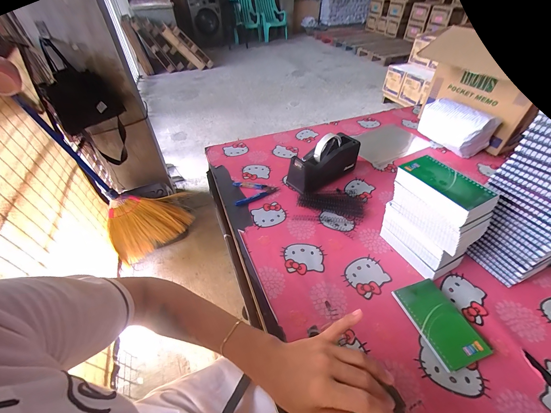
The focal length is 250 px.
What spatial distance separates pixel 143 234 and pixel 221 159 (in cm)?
91.9

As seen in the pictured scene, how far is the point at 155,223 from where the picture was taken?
4.696 ft

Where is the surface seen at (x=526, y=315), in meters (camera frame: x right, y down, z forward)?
(0.430, 0.187, 0.423)

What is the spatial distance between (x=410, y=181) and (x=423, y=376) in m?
0.301

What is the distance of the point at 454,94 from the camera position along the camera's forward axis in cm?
84.1

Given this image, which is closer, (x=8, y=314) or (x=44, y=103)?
(x=8, y=314)

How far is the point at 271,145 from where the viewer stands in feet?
2.747

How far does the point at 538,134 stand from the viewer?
1.170 feet

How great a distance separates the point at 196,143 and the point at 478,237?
265.3 cm

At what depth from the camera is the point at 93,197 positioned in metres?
1.239

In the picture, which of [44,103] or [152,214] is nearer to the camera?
[44,103]

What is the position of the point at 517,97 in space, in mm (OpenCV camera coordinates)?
(675, -304, 689)

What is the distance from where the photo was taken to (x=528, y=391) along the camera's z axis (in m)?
0.347

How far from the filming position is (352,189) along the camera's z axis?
0.662 meters

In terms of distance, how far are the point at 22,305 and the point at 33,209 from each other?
2.750 feet

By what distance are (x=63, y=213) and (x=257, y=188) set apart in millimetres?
832

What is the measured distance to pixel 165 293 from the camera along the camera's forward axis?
1.251 feet

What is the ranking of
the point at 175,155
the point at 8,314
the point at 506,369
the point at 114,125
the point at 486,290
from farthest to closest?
the point at 175,155
the point at 114,125
the point at 486,290
the point at 506,369
the point at 8,314

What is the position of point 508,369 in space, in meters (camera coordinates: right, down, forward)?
(0.345, 0.242, 0.365)

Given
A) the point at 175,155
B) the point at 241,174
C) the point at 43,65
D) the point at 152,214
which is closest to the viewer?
the point at 241,174

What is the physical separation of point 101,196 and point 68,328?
51.09 inches

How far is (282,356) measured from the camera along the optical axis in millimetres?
294

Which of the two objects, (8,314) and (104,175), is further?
(104,175)
